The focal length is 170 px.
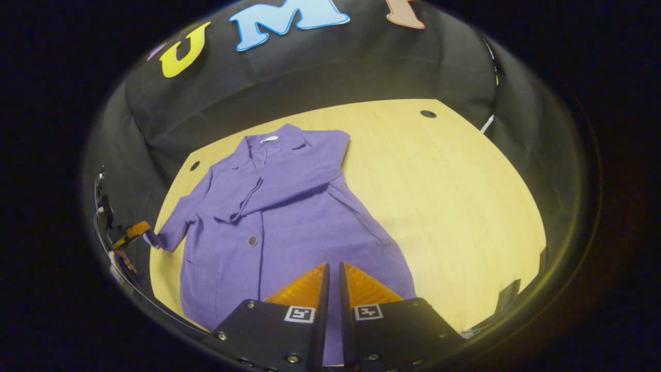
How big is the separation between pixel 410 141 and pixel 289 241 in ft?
1.216

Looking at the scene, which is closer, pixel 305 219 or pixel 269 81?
pixel 305 219

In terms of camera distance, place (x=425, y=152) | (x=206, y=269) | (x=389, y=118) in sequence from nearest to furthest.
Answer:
1. (x=206, y=269)
2. (x=425, y=152)
3. (x=389, y=118)

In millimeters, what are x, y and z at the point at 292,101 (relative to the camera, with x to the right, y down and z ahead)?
(-142, -370, 517)

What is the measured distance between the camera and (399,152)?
34.6cm

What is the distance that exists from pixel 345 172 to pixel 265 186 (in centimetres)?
16.9

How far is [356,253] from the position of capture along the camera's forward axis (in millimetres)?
217

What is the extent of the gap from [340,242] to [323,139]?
0.267m

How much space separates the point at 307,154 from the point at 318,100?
1.095 feet

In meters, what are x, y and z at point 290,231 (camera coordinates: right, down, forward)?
(-0.066, 0.077, 0.257)

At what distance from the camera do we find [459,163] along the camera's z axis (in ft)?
0.959

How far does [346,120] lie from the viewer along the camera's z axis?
0.480 meters

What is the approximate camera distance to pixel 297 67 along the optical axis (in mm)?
401

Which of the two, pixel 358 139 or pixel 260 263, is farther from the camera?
pixel 358 139

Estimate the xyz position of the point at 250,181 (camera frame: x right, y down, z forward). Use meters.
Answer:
(-0.180, -0.022, 0.339)

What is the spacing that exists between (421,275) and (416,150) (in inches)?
11.82

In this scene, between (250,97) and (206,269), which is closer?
(206,269)

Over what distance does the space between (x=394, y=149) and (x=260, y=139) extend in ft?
1.295

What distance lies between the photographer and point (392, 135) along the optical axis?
393 mm

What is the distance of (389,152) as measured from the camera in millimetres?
351

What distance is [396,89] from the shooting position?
0.495 m

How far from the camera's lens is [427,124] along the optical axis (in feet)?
1.332

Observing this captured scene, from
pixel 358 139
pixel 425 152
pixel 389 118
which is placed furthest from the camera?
pixel 389 118
